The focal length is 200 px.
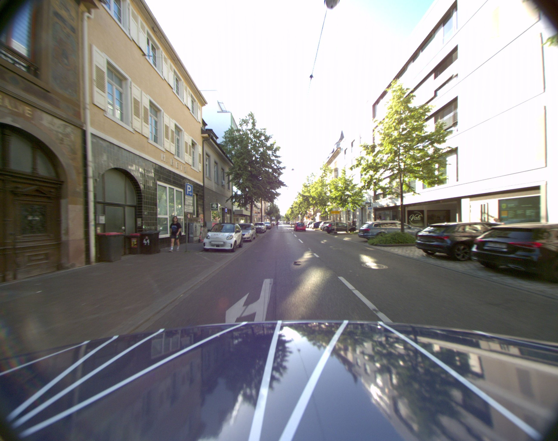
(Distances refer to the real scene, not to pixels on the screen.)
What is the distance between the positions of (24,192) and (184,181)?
27.3 feet

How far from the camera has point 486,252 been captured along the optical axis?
18.4 ft

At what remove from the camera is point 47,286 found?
4.95m

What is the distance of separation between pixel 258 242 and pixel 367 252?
29.2ft

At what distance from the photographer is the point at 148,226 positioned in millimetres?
9546

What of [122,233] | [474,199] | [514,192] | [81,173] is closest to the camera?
[81,173]

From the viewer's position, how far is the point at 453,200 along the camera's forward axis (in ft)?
49.8

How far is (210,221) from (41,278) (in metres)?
12.5

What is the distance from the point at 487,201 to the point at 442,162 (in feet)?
14.6

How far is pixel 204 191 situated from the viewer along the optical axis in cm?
1666

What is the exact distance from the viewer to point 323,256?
9.21 meters

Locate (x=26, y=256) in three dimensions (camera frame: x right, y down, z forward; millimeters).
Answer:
(-6661, 895, 5153)

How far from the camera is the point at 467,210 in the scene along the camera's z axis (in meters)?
13.3

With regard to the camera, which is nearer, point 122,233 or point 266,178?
point 122,233

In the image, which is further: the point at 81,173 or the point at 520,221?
the point at 520,221

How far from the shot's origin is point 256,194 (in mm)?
20106

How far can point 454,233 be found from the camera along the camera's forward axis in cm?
728

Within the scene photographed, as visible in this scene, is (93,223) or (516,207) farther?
(516,207)

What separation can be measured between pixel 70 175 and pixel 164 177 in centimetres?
500

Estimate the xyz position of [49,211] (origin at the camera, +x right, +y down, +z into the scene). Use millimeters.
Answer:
(-6695, -307, 5679)

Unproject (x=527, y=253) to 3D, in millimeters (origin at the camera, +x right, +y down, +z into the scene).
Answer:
(6094, 757, 4831)

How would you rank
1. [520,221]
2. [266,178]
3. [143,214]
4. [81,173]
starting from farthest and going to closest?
[520,221] > [266,178] > [143,214] > [81,173]

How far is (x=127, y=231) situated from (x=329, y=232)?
21.8 metres
